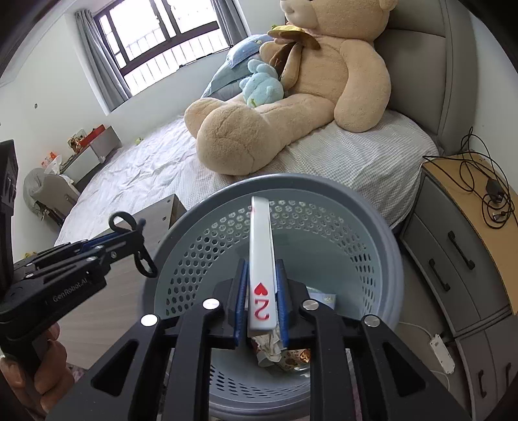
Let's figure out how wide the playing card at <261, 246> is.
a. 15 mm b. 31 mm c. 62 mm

a

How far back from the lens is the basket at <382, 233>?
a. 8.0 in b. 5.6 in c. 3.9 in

b

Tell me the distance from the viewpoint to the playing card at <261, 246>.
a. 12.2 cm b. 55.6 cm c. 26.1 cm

a

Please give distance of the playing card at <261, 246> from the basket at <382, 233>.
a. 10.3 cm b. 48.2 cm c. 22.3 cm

a

